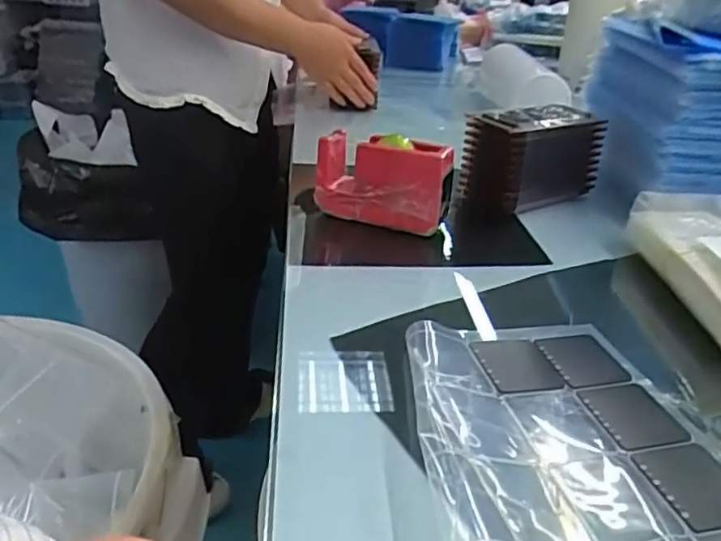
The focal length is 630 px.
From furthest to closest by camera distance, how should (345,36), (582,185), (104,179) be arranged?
(104,179) → (345,36) → (582,185)

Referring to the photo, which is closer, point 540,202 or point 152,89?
point 540,202

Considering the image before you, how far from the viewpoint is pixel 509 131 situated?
0.659 meters

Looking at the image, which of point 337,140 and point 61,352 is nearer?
point 337,140

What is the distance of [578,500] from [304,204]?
1.035 meters

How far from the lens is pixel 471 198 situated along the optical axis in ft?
2.338

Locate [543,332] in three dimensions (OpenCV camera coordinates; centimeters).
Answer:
(13.9, 4.7, 47.7)

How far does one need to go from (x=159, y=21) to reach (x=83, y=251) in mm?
628

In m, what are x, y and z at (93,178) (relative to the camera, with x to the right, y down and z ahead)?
(-0.534, -0.184, 1.254)

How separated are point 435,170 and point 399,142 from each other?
51 millimetres

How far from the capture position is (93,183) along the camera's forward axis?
4.119 ft

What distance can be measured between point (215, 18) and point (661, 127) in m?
0.606

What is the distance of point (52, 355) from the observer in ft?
2.410

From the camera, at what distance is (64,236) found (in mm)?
1346

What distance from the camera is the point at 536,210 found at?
0.695 m

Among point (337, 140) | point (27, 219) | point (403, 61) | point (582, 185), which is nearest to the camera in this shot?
point (337, 140)

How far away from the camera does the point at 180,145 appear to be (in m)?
1.074

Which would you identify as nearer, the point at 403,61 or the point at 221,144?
the point at 221,144

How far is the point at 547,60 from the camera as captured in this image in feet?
4.743

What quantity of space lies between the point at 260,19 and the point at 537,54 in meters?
0.773

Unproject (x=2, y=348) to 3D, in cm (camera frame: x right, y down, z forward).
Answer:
(-42.8, 9.3, 75.0)

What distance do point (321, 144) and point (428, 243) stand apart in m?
0.145

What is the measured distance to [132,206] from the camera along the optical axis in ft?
4.089
